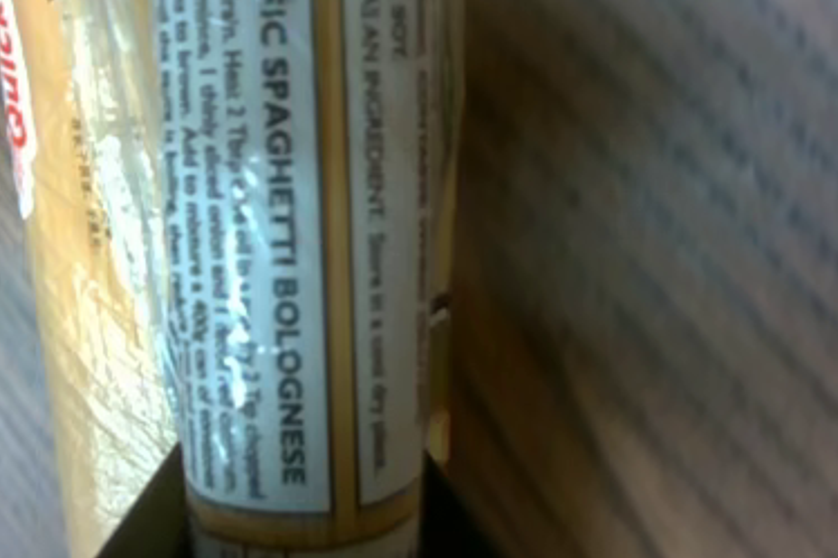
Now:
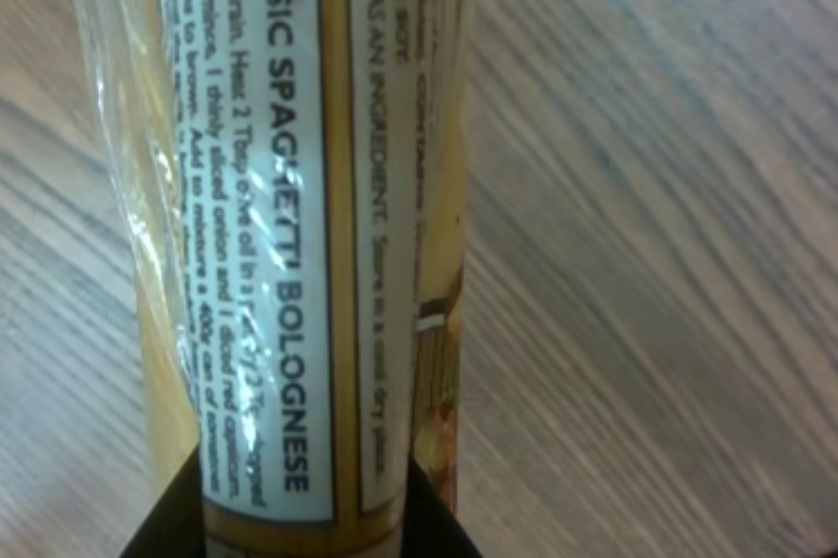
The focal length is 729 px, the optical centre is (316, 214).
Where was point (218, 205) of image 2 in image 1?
moved
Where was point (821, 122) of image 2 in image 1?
out of view
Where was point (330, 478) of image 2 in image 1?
moved
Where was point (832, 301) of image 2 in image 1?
out of view
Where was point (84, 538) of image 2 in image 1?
out of view
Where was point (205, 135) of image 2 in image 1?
moved
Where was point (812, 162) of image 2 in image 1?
out of view
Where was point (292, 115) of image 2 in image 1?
moved
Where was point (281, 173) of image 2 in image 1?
moved
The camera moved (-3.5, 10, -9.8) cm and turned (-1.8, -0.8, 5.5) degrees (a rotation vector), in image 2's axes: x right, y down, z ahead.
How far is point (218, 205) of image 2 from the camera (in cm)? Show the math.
In image 1: it moved, so can't triangulate
Depth by eye: about 6.1 cm
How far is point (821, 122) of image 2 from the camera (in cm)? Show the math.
In image 1: out of view, so can't triangulate
Depth by eye: about 20.7 cm
